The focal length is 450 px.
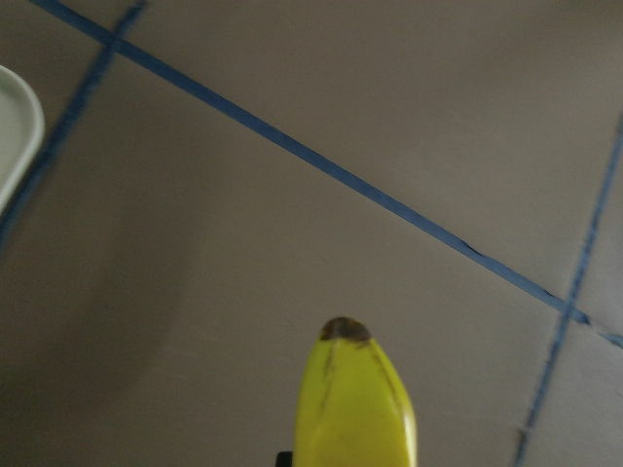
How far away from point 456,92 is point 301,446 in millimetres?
293

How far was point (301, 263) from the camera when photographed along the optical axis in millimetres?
302

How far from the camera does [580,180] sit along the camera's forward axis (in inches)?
12.88

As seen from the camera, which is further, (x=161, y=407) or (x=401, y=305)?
(x=401, y=305)

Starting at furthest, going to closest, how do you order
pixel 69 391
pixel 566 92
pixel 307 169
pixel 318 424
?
pixel 566 92
pixel 307 169
pixel 69 391
pixel 318 424

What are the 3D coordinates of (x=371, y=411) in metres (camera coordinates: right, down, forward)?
(0.014, 0.042, 0.109)

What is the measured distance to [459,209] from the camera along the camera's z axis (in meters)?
0.317

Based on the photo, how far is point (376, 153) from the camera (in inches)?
12.64

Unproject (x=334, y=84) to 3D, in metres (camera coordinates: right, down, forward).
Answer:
(0.016, -0.110, 0.329)

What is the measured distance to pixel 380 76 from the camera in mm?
332

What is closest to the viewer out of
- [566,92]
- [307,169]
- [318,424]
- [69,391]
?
[318,424]

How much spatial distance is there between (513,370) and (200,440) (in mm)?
208

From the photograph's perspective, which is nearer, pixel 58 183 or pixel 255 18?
pixel 58 183

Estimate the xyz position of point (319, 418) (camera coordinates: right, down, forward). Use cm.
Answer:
(0.2, 4.5, 11.1)

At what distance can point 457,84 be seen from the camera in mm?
334

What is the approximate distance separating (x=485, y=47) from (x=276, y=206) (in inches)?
7.86

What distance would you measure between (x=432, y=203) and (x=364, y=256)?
62mm

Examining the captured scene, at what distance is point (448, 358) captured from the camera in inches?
11.71

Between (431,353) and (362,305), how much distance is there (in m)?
0.055

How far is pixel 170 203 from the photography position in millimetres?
297

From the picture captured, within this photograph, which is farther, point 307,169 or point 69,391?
point 307,169

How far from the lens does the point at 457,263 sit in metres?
0.310

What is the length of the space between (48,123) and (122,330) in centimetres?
13.7
